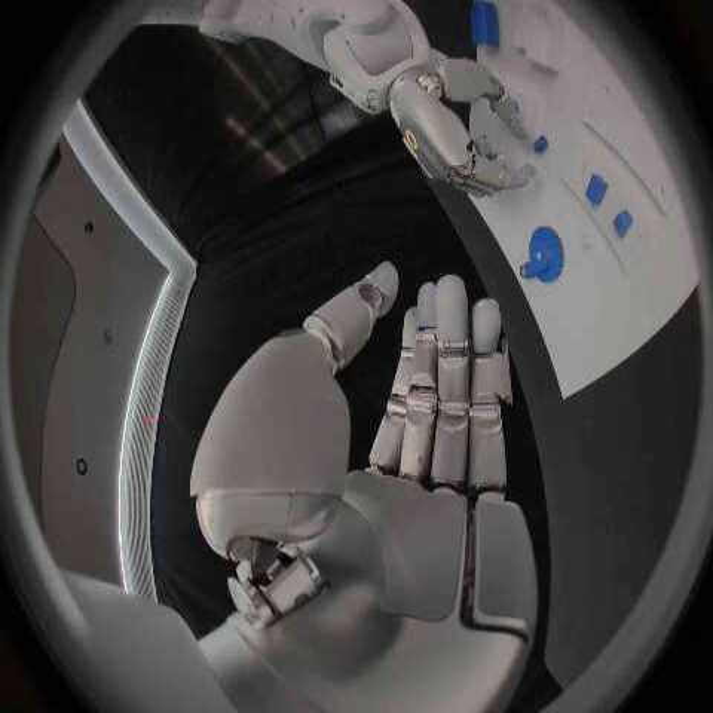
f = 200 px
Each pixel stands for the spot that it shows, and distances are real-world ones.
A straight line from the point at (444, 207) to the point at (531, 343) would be 49 centimeters long.
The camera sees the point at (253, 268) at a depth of 104 centimeters.
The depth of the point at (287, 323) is 80 centimeters.
